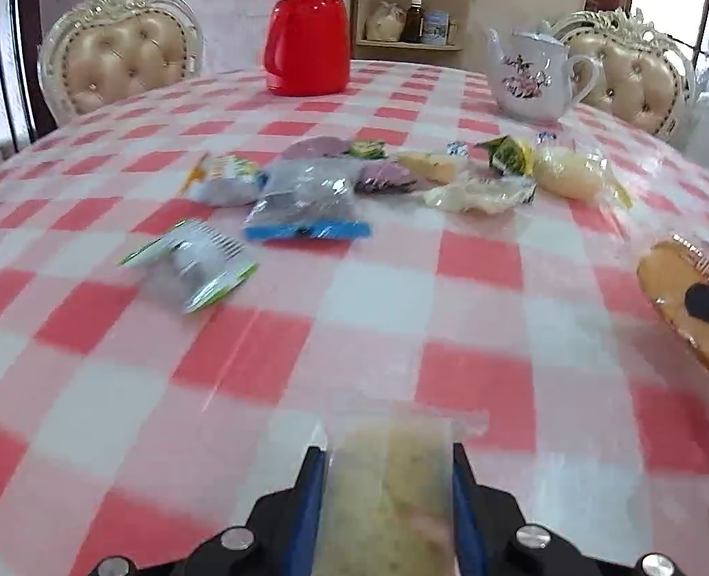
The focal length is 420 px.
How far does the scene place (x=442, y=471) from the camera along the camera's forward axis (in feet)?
0.340

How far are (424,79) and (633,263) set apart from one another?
65.9 centimetres

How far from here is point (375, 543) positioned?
0.088 metres

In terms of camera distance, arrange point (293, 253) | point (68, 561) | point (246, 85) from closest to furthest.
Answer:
point (68, 561), point (293, 253), point (246, 85)

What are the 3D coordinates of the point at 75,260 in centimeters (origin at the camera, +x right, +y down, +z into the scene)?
(-20.5, -2.8, 26.3)

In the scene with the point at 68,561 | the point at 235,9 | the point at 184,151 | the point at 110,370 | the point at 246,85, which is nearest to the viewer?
the point at 68,561

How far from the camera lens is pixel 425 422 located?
0.115 meters

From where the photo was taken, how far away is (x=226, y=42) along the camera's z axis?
1.271 metres

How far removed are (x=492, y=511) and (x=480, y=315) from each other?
15.1cm

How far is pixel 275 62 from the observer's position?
58.9 cm

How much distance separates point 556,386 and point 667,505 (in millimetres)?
80

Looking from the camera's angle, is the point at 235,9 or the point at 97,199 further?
the point at 235,9

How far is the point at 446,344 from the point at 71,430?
0.185 meters

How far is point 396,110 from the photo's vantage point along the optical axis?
55.5 cm

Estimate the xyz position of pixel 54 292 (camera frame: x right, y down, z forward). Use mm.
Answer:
(-202, -6, 234)

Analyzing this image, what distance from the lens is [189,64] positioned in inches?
46.63

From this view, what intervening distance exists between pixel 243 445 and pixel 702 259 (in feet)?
0.816

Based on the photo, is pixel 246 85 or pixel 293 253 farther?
pixel 246 85

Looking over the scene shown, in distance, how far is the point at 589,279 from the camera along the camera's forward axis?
10.05 inches

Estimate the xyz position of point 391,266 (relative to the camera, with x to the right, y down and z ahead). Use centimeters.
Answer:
(2.2, -1.3, 25.4)

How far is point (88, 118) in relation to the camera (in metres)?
0.660

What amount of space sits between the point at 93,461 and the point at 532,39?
679 mm

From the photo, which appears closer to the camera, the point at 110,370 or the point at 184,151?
the point at 110,370
